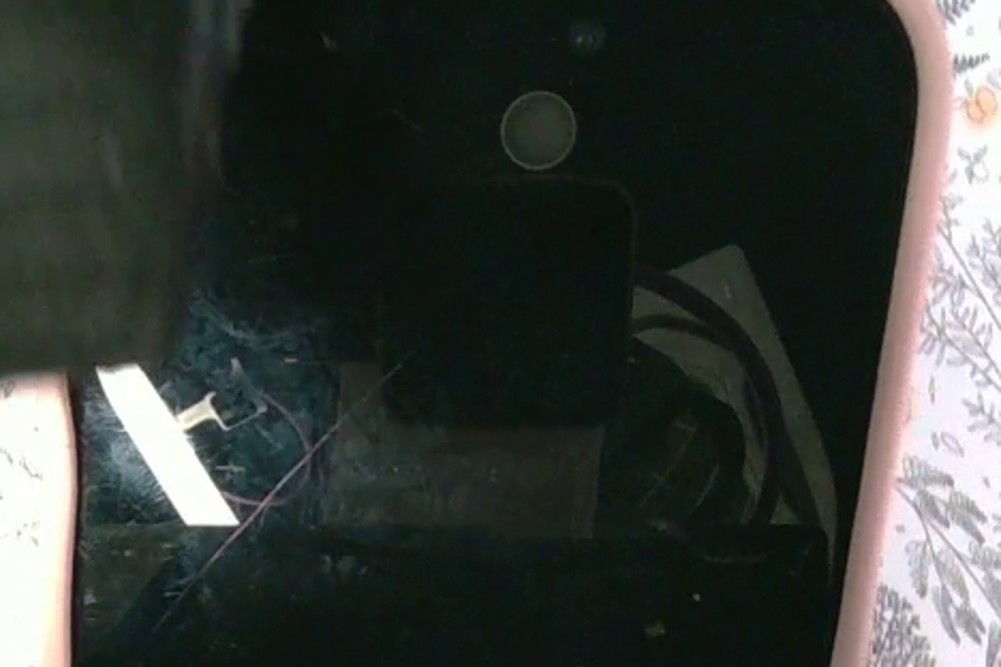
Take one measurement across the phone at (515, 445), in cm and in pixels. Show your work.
Physical size ≈ 7.2 cm
Edge pixels: (76, 403), (893, 482)
Apparent size = √((893 - 76)² + (482 - 403)²) = 821 px
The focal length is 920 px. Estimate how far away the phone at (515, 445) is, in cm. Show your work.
Depth = focal length · physical size / apparent size = 920 · 7.2 / 821 = 8.1 cm
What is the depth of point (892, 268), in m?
0.078
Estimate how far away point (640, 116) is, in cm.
7.7
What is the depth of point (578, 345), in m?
0.080
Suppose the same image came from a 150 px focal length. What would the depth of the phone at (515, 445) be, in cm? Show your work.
Depth = focal length · physical size / apparent size = 150 · 7.2 / 821 = 1.3 cm
